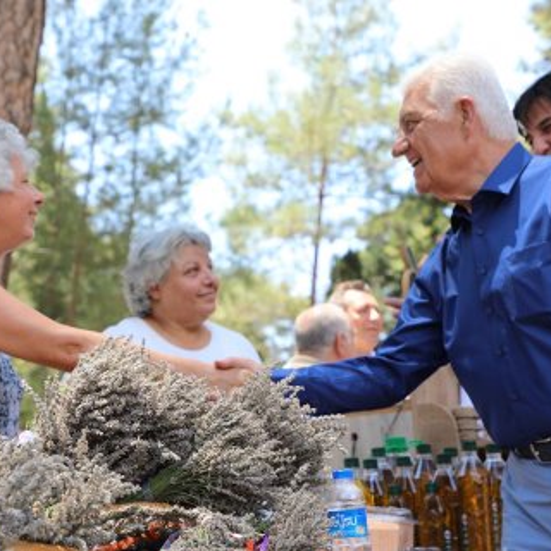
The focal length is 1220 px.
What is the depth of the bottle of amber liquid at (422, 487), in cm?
367.9
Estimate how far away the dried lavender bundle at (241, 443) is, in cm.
189.8
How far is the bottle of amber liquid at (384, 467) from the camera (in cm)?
370.1
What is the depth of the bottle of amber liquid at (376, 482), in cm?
365.1
